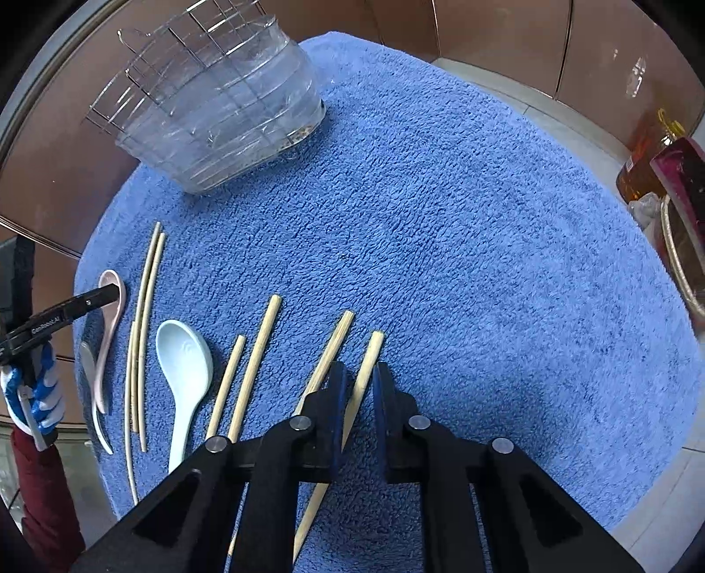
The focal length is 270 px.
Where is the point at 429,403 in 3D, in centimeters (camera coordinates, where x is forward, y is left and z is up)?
(11.3, -3.2, -4.6)

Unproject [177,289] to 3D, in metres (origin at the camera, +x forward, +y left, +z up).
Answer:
(0.171, 0.136, 0.008)

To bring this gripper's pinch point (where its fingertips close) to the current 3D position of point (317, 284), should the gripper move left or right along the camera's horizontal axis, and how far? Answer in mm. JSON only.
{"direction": "left", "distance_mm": 23}

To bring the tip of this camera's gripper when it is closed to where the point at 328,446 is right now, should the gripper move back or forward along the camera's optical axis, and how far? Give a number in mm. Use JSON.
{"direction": "back", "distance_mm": 59}

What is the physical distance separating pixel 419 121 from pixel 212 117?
0.133 m

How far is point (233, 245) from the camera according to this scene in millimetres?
163

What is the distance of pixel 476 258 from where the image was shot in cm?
12.2

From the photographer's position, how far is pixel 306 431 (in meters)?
0.073

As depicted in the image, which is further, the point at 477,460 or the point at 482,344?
the point at 482,344

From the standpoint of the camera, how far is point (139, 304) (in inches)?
6.96

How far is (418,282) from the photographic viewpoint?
127 mm

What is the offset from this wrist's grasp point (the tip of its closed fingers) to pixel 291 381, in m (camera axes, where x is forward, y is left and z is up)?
(0.002, 0.036, -0.005)

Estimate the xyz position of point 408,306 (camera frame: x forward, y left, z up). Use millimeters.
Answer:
(126, -23, -3)

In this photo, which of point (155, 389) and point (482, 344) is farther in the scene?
point (155, 389)

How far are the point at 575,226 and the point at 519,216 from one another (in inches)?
1.44

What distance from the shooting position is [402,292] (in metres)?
0.128

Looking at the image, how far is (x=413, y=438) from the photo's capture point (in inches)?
2.85

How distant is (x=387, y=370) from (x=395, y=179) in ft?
0.341

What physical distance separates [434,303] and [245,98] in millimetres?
153

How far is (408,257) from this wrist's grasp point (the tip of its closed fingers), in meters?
0.062

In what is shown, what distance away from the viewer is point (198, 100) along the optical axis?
4.00 inches

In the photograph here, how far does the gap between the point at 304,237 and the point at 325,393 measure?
9.0 cm

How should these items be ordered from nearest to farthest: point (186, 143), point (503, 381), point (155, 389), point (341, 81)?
1. point (503, 381)
2. point (186, 143)
3. point (155, 389)
4. point (341, 81)

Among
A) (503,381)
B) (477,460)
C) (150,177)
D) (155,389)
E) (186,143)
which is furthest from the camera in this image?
(150,177)

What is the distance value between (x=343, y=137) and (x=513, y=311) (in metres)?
0.152

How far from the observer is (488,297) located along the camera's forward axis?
0.383ft
